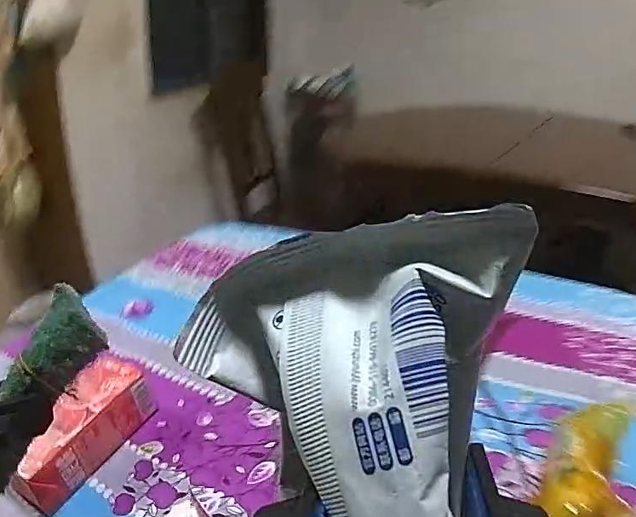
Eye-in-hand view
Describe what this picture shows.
A silver and white packet is held up over a table with a colourful flowered cover, with a red box, something green and a yellow item around it and a brown table behind.
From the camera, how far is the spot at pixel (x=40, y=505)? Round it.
1 foot
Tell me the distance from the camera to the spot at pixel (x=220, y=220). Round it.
7 feet
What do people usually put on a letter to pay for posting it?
A postage stamp
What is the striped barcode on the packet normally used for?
It is scanned to identify the product, for example at a shop checkout.
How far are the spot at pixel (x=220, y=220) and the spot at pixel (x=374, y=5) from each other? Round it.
4 feet
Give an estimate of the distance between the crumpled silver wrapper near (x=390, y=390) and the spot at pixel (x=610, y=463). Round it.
1 foot
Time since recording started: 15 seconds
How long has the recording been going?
15 seconds
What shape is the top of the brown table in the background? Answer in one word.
Round
